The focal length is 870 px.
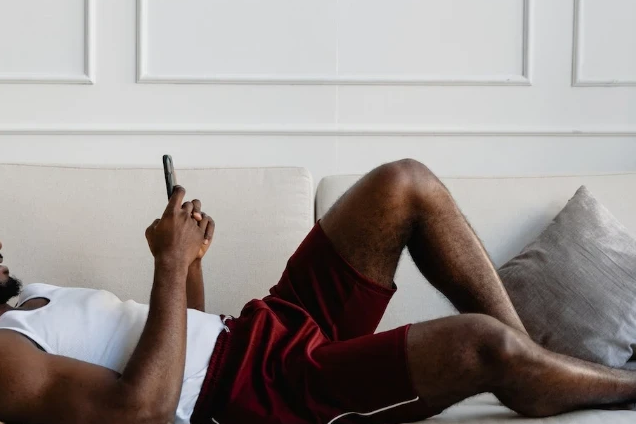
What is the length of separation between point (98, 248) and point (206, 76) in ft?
2.34

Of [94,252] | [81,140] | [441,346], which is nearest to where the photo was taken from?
[441,346]

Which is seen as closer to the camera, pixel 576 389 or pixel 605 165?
pixel 576 389

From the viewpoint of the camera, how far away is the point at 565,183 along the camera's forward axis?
2.32 m

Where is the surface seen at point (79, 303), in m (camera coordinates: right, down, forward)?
(-0.49, 0.19, 1.76)

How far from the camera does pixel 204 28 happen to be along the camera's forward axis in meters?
2.59

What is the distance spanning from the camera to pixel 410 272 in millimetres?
2201

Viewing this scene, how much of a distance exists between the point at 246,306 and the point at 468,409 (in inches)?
19.7

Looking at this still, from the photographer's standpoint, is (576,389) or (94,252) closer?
(576,389)

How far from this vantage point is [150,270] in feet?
6.91

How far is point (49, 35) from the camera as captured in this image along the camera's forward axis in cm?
257

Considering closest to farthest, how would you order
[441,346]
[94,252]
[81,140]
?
[441,346] → [94,252] → [81,140]

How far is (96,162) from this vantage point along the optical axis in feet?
8.49

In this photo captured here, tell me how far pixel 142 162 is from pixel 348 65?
2.24 feet

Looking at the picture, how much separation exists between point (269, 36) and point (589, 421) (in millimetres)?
1514

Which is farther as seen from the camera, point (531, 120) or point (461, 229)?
point (531, 120)

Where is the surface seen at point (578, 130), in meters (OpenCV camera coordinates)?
(0.79, -0.25, 2.68)

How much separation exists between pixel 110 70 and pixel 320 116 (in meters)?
0.64

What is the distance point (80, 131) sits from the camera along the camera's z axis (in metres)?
2.57

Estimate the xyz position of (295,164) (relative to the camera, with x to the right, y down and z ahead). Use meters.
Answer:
(-0.07, -0.14, 2.63)

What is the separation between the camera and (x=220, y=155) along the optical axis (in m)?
2.61

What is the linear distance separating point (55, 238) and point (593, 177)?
55.2 inches

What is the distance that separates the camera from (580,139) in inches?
106
